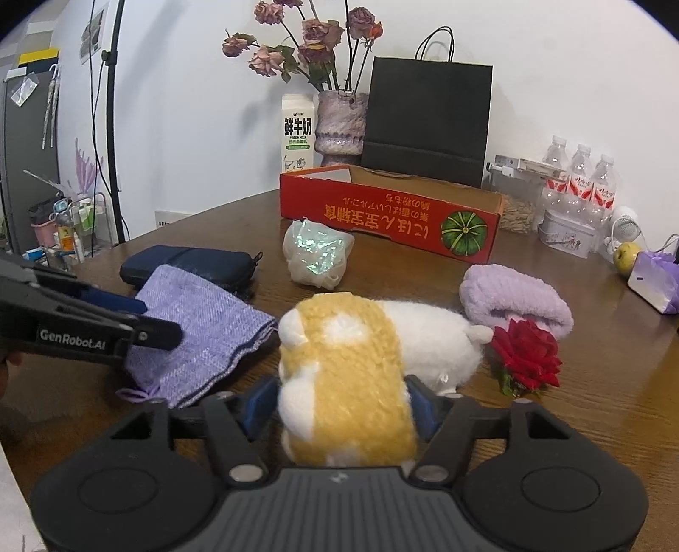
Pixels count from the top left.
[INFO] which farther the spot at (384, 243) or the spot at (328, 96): The spot at (328, 96).
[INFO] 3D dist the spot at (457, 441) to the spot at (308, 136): 26.7 inches.
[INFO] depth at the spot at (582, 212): 19.7 inches.
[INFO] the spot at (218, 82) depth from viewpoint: 30.4 inches.
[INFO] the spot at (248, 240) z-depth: 15.5 inches.
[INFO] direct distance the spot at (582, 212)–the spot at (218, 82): 42.5 inches.
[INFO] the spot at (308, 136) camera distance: 24.0 inches.
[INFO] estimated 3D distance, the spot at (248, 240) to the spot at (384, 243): 7.0 inches.
